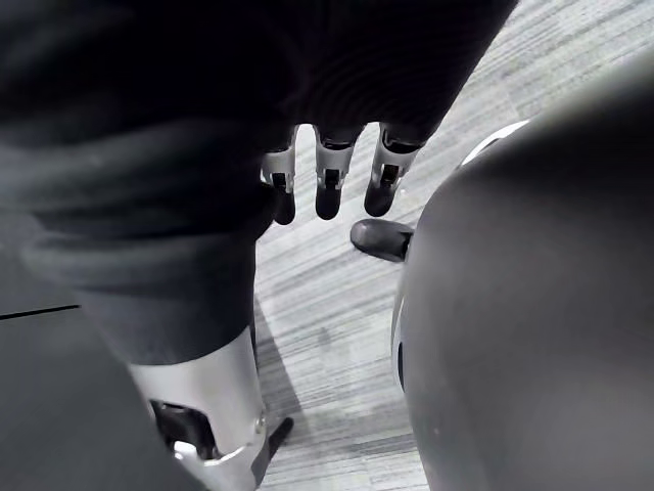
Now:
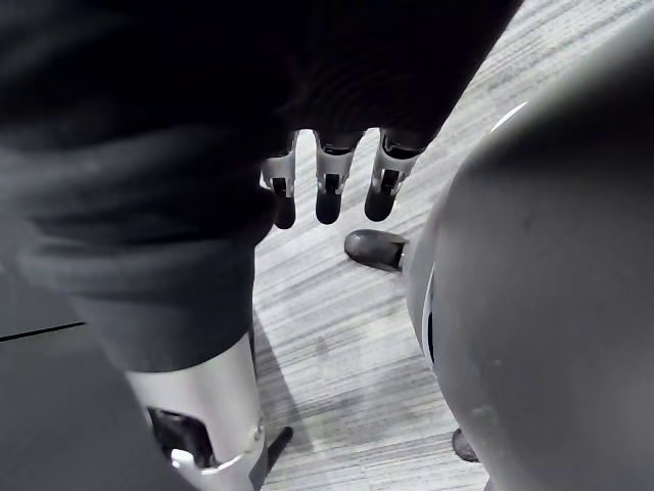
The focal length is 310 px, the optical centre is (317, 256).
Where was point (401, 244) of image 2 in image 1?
[408, 235]
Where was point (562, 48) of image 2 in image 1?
[578, 36]
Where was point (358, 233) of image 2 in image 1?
[364, 222]
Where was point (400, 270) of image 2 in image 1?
[404, 262]
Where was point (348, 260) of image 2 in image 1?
[354, 250]
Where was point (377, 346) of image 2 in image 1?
[381, 337]
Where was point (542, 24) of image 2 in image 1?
[558, 10]
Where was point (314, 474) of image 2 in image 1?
[314, 465]
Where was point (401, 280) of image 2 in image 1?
[406, 271]
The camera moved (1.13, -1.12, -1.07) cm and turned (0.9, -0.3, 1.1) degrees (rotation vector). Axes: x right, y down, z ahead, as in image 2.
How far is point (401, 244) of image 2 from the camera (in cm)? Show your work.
In image 1: (408, 235)
Lens distortion: small
Without the rotation = (408, 235) rotated by (-0.9, 0.3, -1.1) degrees = (409, 238)
Shift in x = 409 − 401 = 8 px, too small to triangulate
Estimated depth ≈ 56.6 cm
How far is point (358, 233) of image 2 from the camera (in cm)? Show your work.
In image 1: (364, 222)
Lens distortion: small
Without the rotation = (364, 222) rotated by (-0.9, 0.3, -1.1) degrees = (365, 226)
Shift in x = 365 − 358 = 7 px, too small to triangulate
Estimated depth ≈ 59.4 cm
